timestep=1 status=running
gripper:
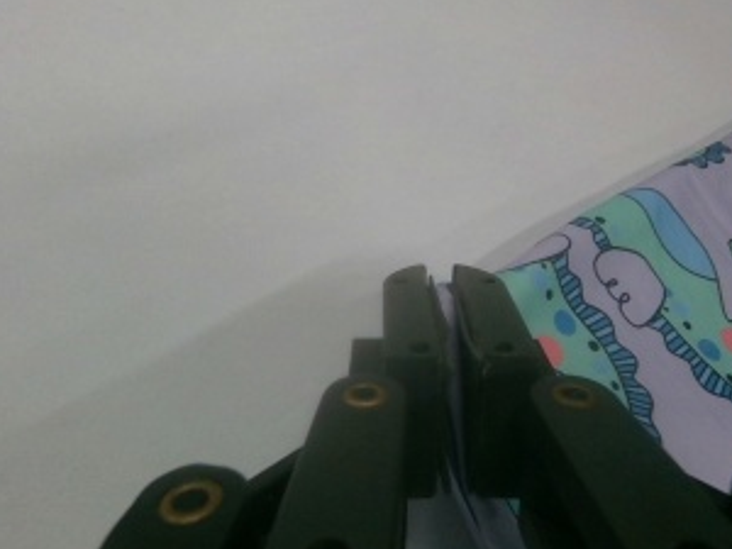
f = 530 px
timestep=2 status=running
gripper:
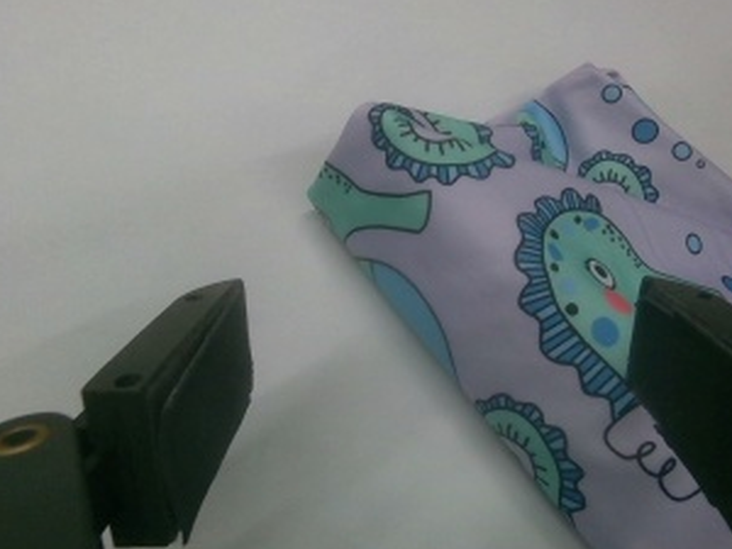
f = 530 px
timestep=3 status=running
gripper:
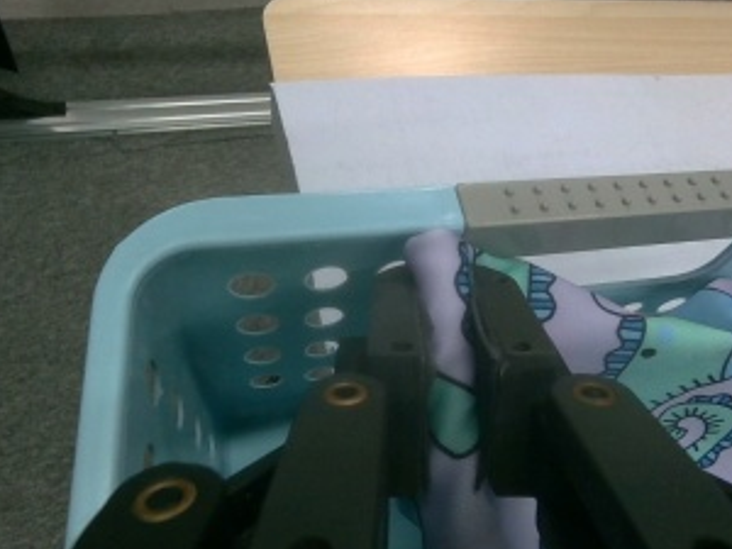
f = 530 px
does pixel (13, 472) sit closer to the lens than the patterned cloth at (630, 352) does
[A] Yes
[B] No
B
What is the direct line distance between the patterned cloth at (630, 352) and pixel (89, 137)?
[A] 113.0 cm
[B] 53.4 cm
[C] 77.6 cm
A
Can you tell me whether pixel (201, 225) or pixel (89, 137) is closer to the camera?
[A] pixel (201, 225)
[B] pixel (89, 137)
A
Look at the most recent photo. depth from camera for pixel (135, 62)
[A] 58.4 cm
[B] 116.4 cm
B
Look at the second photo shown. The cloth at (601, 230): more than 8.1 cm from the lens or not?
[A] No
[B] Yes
B
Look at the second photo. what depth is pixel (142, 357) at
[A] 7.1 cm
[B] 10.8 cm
A
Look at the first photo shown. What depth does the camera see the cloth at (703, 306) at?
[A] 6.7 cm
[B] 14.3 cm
B
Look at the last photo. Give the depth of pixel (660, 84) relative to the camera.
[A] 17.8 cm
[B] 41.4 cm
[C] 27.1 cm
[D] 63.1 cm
C
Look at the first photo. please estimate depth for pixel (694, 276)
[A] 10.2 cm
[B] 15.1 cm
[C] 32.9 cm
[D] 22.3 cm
B
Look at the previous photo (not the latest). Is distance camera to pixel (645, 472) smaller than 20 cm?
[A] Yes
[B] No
A
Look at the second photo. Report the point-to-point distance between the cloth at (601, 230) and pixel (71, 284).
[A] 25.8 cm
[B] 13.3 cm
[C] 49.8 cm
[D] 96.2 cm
B
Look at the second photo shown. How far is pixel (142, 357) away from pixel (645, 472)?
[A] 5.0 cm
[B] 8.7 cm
B
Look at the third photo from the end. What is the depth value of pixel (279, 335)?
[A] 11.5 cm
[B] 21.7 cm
A
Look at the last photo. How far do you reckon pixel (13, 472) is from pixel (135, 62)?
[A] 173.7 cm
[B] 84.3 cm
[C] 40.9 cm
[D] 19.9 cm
B
